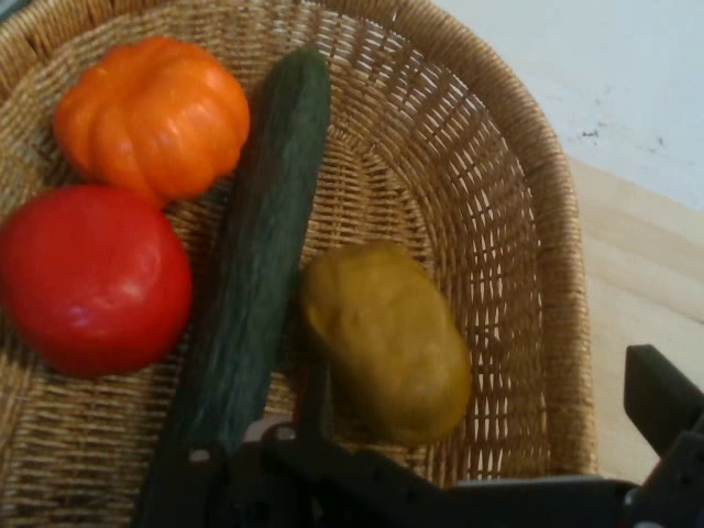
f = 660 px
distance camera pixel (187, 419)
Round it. 24 cm
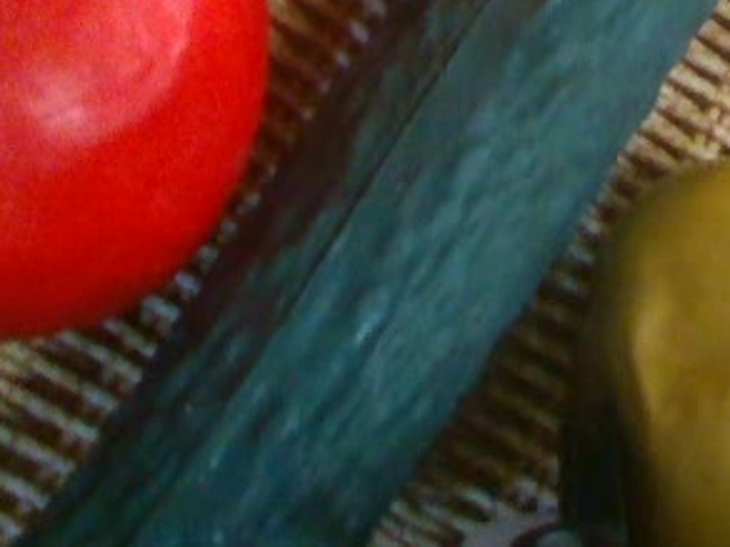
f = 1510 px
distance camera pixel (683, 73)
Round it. 25 cm
